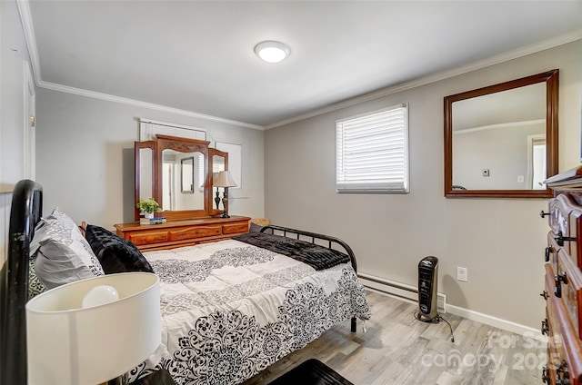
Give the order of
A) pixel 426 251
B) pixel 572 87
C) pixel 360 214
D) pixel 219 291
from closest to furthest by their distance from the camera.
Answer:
1. pixel 219 291
2. pixel 572 87
3. pixel 426 251
4. pixel 360 214

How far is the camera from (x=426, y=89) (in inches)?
107

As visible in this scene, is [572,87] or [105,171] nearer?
[572,87]

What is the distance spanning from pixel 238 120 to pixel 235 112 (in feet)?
1.58

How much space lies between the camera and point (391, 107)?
295cm

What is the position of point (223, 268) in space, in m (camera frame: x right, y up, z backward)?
(-0.50, -0.56, -1.86)

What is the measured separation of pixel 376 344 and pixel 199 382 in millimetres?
1427

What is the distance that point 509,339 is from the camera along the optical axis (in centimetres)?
209

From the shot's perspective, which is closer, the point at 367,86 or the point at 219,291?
the point at 219,291

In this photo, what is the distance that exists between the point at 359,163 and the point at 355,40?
5.29 feet

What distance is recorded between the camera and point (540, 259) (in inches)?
81.9

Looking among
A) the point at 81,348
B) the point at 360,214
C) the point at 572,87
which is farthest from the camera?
the point at 360,214

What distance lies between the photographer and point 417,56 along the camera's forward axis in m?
2.24

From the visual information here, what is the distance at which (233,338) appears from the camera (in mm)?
1321

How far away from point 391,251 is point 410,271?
0.95 feet

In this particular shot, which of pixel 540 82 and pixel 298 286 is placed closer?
pixel 298 286

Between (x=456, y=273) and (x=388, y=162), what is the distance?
4.49ft

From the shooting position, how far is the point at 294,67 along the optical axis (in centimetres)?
245

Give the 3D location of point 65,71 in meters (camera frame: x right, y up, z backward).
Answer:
(-2.24, 1.20, -2.49)

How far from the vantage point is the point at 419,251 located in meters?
2.77

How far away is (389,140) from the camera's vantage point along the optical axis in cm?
302

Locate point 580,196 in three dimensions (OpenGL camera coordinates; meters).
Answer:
(0.86, -0.01, -0.74)

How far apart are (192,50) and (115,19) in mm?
543
